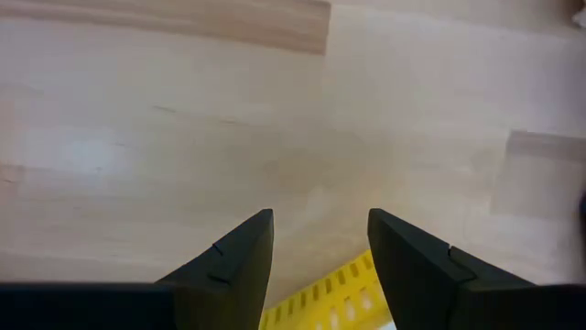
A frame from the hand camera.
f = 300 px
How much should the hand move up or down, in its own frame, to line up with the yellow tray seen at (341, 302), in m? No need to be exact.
0.05 m down
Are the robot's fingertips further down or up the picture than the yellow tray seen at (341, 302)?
up
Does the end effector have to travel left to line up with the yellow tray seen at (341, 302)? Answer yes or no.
no
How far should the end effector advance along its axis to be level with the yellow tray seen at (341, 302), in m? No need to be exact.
0.01 m
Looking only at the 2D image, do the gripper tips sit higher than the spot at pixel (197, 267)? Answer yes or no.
yes
